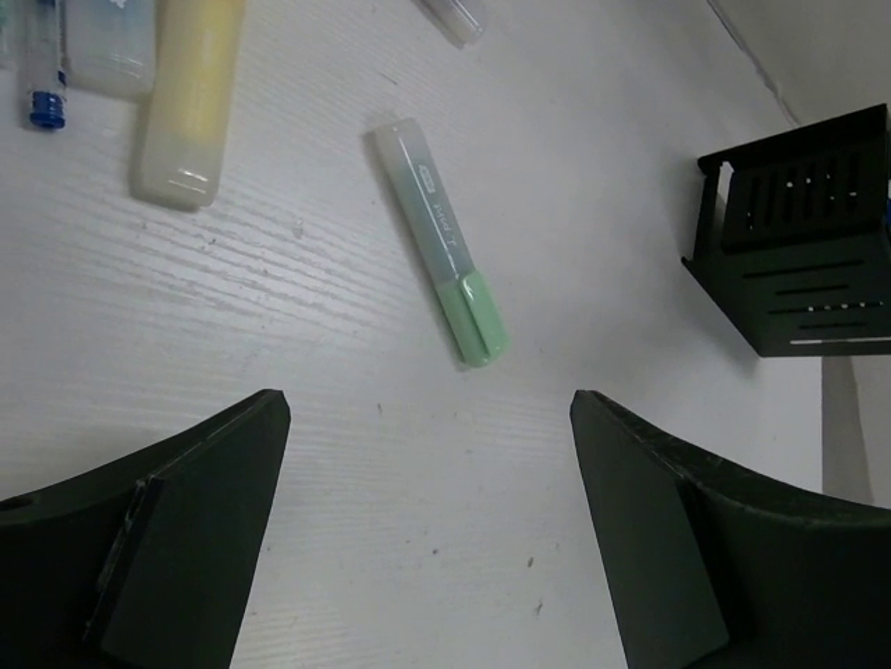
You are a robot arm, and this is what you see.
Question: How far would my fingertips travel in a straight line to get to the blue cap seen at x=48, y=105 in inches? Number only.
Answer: 5.4

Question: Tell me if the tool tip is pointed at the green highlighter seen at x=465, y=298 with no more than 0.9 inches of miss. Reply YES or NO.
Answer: NO

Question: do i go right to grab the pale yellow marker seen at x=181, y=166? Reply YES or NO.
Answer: NO

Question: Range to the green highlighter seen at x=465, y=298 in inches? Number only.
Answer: 9.8

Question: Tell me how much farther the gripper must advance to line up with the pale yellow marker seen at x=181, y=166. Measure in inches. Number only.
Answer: 2.9

